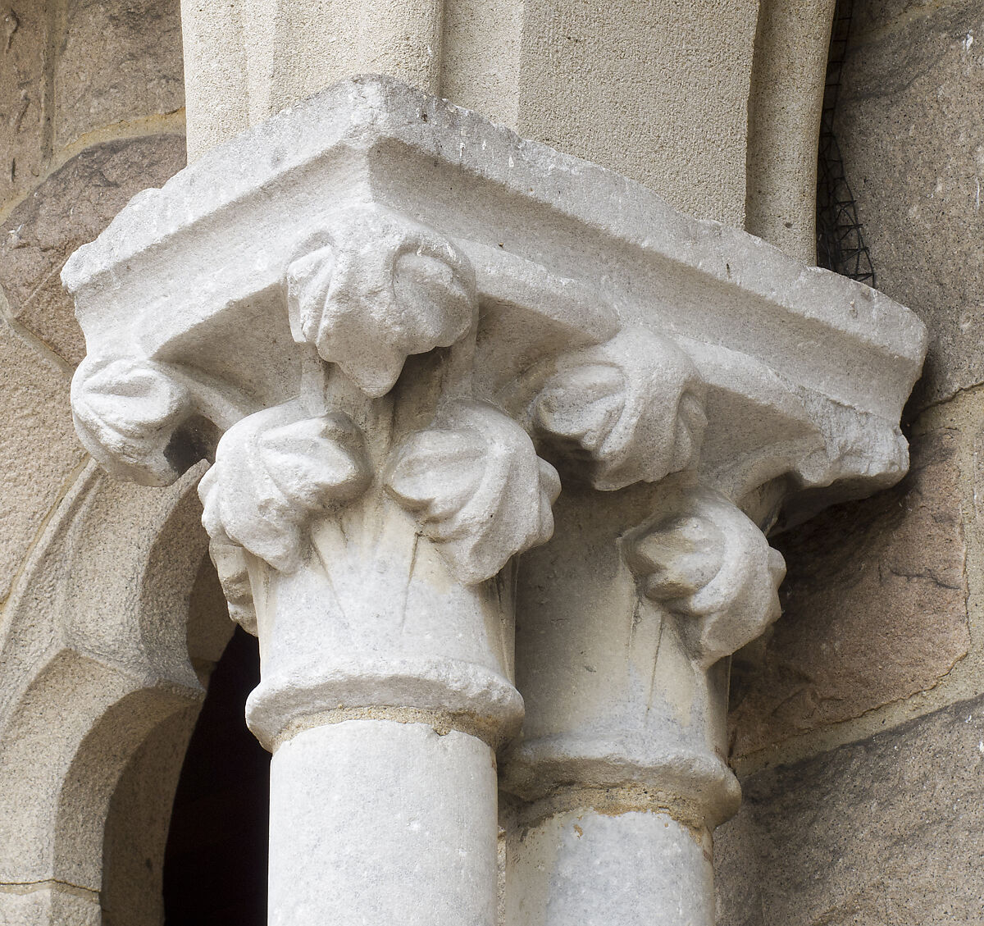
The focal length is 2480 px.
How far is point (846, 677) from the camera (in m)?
1.80
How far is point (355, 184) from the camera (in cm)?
154.1
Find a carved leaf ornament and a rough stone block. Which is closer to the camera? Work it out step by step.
Carved leaf ornament: pixel (380, 296), depth ≈ 148.9 cm
Rough stone block: pixel (864, 605), depth ≈ 180.8 cm
Compare the depths: 148.9 < 180.8
Closer: carved leaf ornament
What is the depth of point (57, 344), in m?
2.08
